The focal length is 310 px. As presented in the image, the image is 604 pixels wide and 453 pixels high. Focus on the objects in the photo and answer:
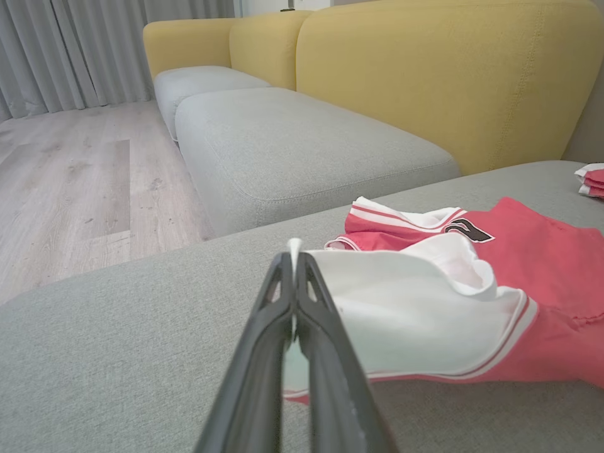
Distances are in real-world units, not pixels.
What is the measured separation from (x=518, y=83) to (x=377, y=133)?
30.9 centimetres

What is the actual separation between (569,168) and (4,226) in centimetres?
175.8

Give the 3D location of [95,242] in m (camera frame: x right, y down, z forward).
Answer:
(-0.710, 0.055, 1.025)

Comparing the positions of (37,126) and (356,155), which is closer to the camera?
(356,155)

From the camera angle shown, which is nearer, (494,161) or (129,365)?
(129,365)

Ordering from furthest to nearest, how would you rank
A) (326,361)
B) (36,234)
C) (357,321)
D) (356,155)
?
(36,234), (356,155), (357,321), (326,361)

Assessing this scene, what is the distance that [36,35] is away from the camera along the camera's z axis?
250.9cm

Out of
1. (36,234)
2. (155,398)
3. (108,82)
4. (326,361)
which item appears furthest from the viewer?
(108,82)

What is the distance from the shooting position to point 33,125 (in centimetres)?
242.8

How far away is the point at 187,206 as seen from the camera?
122.8 centimetres

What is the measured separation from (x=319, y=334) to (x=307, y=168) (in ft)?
1.908

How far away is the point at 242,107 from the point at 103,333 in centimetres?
90.1

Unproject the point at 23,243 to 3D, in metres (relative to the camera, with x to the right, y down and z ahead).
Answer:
(-0.979, 0.059, 1.019)

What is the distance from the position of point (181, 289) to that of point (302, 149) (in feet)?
1.551

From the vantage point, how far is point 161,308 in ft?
0.948

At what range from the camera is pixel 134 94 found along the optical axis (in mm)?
3049

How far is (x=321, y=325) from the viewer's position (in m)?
0.073

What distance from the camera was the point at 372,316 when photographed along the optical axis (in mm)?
114

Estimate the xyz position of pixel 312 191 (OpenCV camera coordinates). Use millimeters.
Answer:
(19, -66, 590)

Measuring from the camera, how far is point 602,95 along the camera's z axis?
734 millimetres

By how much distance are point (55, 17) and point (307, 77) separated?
103.62 inches

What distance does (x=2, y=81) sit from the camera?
99.04 inches

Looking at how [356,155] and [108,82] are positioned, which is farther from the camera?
[108,82]
